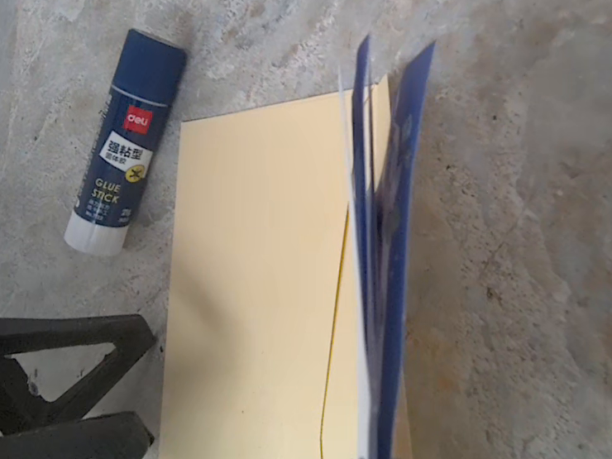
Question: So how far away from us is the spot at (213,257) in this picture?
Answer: About 24 centimetres.

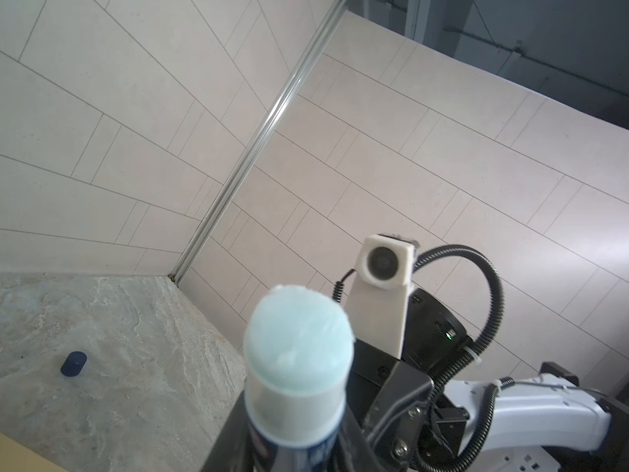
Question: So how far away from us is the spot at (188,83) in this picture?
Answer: About 57 centimetres.

